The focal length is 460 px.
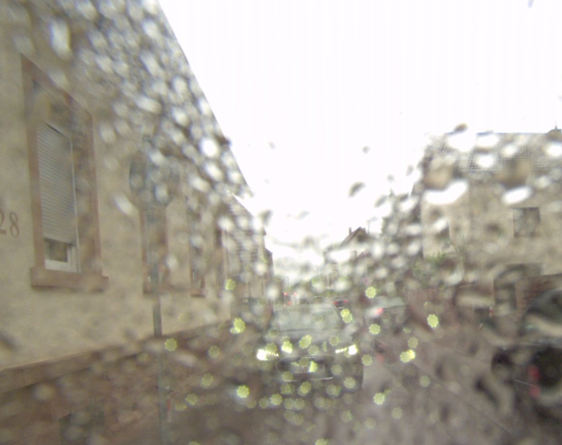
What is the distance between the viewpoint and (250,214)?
29873 mm

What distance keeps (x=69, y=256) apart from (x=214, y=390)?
4.26m

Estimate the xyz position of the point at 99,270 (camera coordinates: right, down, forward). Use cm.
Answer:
(-207, 61, 612)

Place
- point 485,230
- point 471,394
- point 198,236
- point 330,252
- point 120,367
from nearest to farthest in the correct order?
point 120,367 → point 471,394 → point 198,236 → point 485,230 → point 330,252

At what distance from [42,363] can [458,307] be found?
16834mm

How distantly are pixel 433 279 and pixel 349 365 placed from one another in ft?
54.5

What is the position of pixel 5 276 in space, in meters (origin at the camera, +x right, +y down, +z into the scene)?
(-2.17, 0.49, 4.35)

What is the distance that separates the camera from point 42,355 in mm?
4646

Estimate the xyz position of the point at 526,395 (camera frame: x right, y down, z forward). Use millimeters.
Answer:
(2753, 1899, 4550)

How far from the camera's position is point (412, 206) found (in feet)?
90.6

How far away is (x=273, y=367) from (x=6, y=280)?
390cm

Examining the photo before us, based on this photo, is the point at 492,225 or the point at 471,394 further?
the point at 492,225

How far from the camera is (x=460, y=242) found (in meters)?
20.0

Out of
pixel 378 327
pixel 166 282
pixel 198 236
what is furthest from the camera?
pixel 378 327

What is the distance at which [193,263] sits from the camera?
1123 centimetres

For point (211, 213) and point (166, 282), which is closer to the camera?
point (166, 282)

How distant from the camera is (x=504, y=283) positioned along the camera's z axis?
1937 cm

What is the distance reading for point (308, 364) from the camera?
681 centimetres

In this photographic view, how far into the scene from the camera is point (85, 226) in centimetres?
586

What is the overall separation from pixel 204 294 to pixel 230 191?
3918mm

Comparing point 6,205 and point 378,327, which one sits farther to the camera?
point 378,327

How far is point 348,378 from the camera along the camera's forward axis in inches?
267

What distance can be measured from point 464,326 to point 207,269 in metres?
11.5
